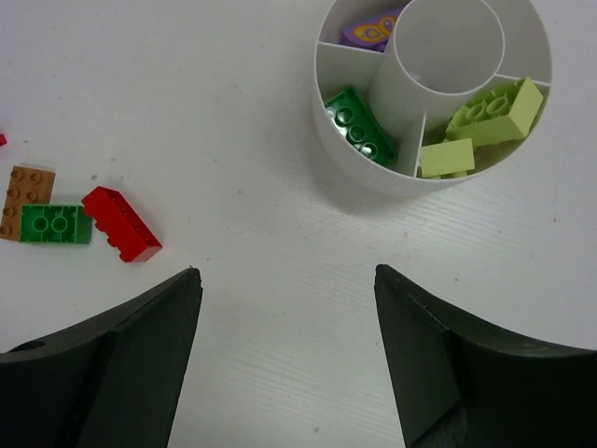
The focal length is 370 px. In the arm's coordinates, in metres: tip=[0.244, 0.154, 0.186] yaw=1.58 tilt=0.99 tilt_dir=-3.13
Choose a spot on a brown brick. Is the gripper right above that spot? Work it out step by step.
Brown brick: at (30, 186)
Going straight down, the gripper lands at: (297, 272)
Error right in the picture ≈ -0.226 m
Error up in the picture ≈ 0.076 m
Picture right, in the arm's axes = (cos(yaw), sin(yaw)) = (cos(1.58), sin(1.58)) = (-0.009, 1.000)
Picture up, in the arm's axes = (-sin(yaw), cos(yaw)) = (-1.000, -0.009)
Move = error right * picture right + error up * picture up = -0.226 * (-0.009, 1.000) + 0.076 * (-1.000, -0.009) = (-0.074, -0.227) m
Target = tip + move = (0.244, 0.154) + (-0.074, -0.227) = (0.170, -0.073) m
Distance to move = sqrt((-0.074)^2 + (-0.227)^2) = 0.239 m
Lined up (within 0.02 m)? 0.239 >= 0.02, so no
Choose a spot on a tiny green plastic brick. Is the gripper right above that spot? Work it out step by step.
Tiny green plastic brick: at (44, 223)
Going straight down, the gripper lands at: (297, 272)
Error right in the picture ≈ -0.209 m
Error up in the picture ≈ 0.043 m
Picture right, in the arm's axes = (cos(yaw), sin(yaw)) = (cos(1.58), sin(1.58)) = (-0.009, 1.000)
Picture up, in the arm's axes = (-sin(yaw), cos(yaw)) = (-1.000, -0.009)
Move = error right * picture right + error up * picture up = -0.209 * (-0.009, 1.000) + 0.043 * (-1.000, -0.009) = (-0.041, -0.209) m
Target = tip + move = (0.244, 0.154) + (-0.041, -0.209) = (0.203, -0.055) m
Distance to move = sqrt((-0.041)^2 + (-0.209)^2) = 0.213 m
Lined up (within 0.02 m)? 0.213 >= 0.02, so no
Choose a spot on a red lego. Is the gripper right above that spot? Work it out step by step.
Red lego: at (104, 204)
Going straight down, the gripper lands at: (297, 272)
Error right in the picture ≈ -0.149 m
Error up in the picture ≈ 0.055 m
Picture right, in the arm's axes = (cos(yaw), sin(yaw)) = (cos(1.58), sin(1.58)) = (-0.009, 1.000)
Picture up, in the arm's axes = (-sin(yaw), cos(yaw)) = (-1.000, -0.009)
Move = error right * picture right + error up * picture up = -0.149 * (-0.009, 1.000) + 0.055 * (-1.000, -0.009) = (-0.054, -0.149) m
Target = tip + move = (0.244, 0.154) + (-0.054, -0.149) = (0.190, 0.005) m
Distance to move = sqrt((-0.054)^2 + (-0.149)^2) = 0.158 m
Lined up (within 0.02 m)? 0.158 >= 0.02, so no
